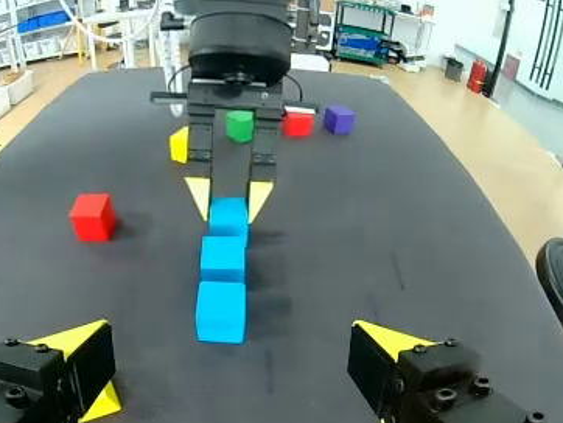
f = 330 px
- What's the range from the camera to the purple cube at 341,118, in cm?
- 43 centimeters
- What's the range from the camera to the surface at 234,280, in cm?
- 22 centimeters
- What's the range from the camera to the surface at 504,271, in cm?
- 28 centimeters
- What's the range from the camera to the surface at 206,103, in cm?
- 24 centimeters
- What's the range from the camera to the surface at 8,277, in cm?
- 20 centimeters
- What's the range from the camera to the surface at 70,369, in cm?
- 7 centimeters
